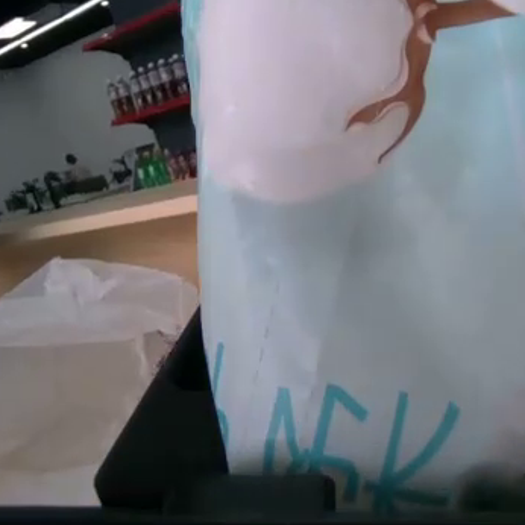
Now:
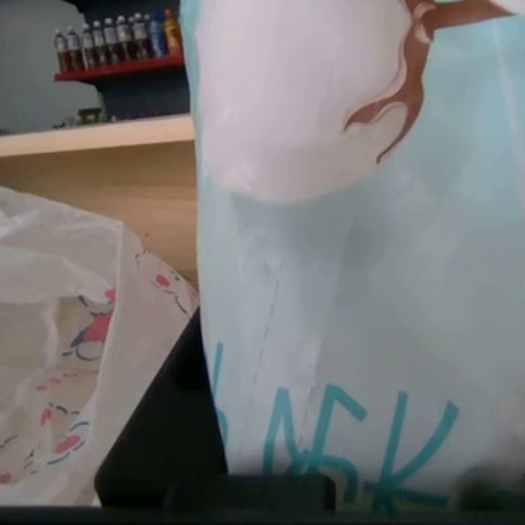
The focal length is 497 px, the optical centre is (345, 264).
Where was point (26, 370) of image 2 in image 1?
[128, 389]
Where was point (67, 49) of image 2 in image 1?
[119, 96]
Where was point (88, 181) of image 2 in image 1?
[152, 234]
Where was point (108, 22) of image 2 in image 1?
[150, 66]
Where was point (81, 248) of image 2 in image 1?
[154, 298]
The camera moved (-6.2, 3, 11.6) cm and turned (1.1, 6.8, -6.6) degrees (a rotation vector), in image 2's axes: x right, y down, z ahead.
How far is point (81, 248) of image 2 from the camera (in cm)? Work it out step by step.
Match in image 1: (154, 298)
Lens distortion: small
Without the rotation = (154, 298) rotated by (-1.1, -6.8, 6.6) degrees = (79, 283)
Disparity in y = 283 − 248 = 35 px
Pixels from centre = 283 − 264 = 19 px
Depth = (focal length × move down − pixels from centre × move ahead) / disparity = (497 × 3 − 19 × 11.6) / 35 = (1491 − 220.4) / 35 = 1270.6 / 35 = 36.3 cm
